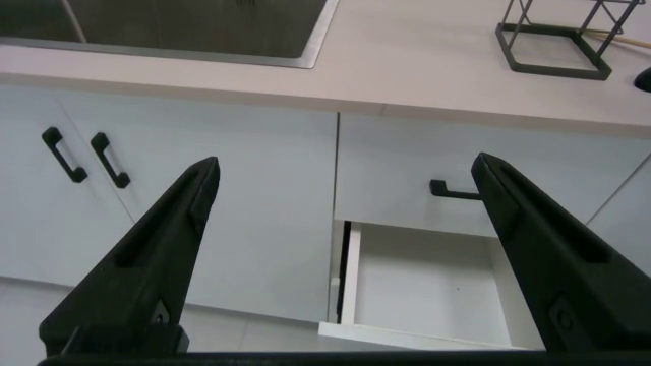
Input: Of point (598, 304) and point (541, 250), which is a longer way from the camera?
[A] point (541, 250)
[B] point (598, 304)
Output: A
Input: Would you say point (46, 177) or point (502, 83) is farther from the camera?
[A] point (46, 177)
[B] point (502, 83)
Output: A
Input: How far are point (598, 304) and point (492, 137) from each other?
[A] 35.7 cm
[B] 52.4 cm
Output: A
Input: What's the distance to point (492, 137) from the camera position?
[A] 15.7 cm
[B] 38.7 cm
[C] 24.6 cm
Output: B
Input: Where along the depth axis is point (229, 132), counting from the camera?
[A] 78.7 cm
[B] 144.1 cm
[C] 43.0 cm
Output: C
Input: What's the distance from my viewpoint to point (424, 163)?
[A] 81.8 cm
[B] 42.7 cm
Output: B
